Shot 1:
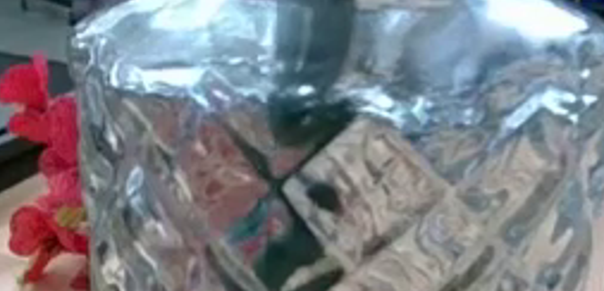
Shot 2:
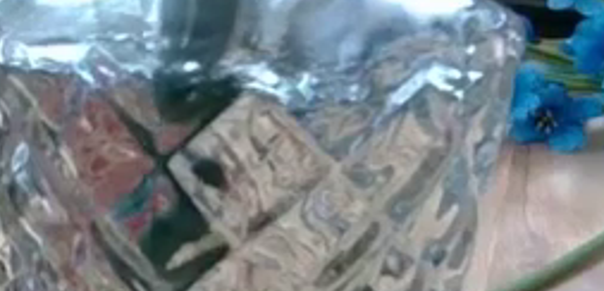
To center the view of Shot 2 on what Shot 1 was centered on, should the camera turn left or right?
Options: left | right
left
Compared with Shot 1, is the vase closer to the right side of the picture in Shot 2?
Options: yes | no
no
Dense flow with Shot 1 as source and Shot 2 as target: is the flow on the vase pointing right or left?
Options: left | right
left
